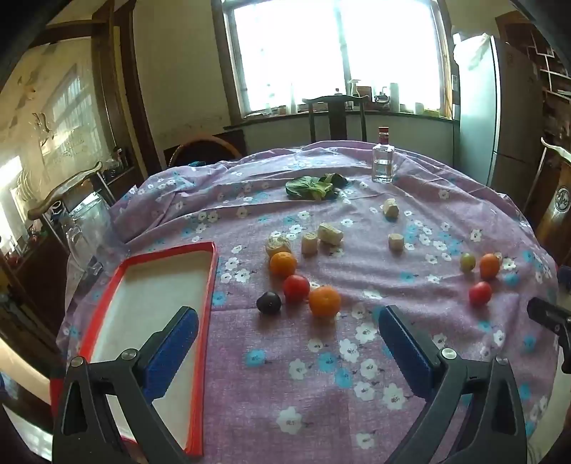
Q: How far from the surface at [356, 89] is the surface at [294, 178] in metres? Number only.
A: 1.36
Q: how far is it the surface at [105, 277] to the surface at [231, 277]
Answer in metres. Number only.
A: 0.32
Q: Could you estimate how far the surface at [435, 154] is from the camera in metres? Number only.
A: 1.40
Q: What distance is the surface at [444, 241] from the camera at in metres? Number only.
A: 0.31
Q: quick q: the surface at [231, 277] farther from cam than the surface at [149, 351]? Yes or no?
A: yes
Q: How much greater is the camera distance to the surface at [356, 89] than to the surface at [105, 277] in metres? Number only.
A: 0.95
